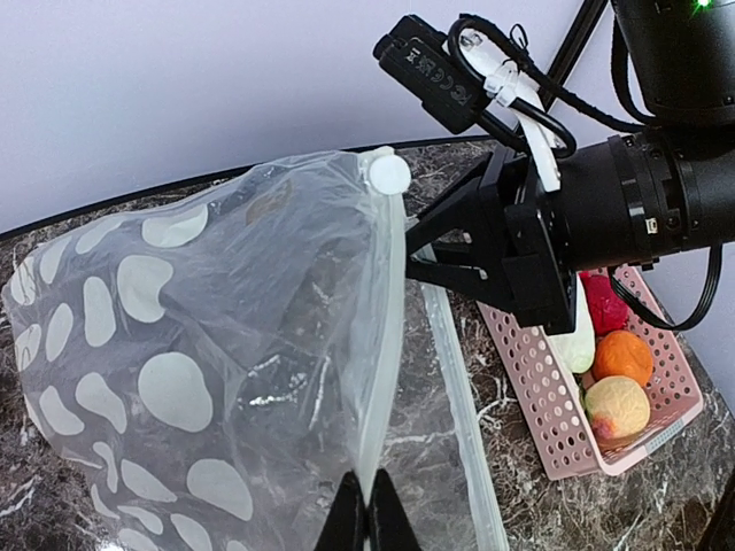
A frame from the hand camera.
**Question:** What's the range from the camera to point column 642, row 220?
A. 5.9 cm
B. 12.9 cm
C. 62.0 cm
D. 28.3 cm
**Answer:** B

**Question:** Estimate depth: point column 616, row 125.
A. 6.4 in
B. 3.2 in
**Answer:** A

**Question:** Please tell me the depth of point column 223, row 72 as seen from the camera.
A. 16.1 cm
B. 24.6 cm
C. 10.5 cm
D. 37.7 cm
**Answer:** D

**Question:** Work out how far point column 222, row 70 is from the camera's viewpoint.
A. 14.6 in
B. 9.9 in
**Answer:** A

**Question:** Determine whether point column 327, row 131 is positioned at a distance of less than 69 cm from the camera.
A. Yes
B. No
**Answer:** A

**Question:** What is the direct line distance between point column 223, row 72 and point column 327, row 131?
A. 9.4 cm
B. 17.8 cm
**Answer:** B

